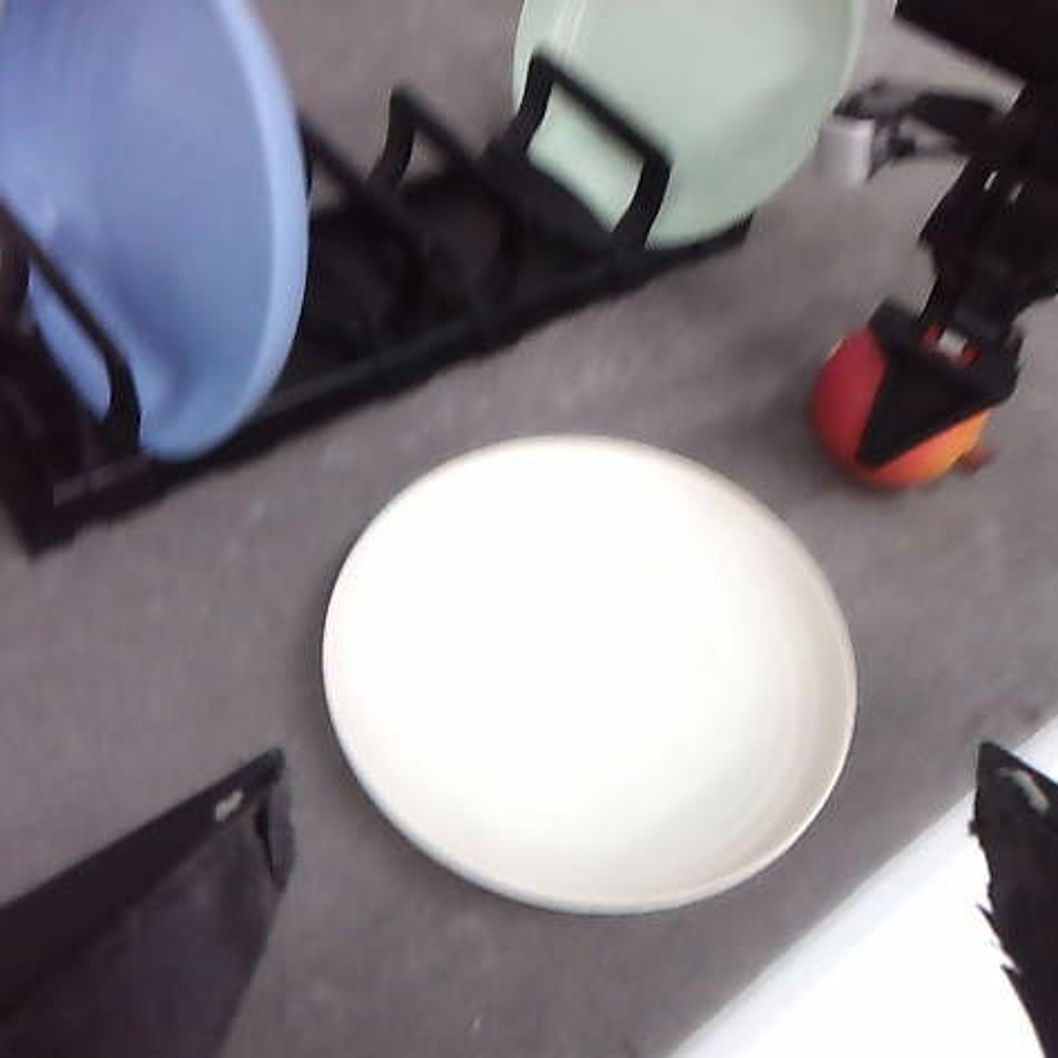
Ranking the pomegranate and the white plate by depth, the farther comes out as the pomegranate.
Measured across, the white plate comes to 20.7 cm.
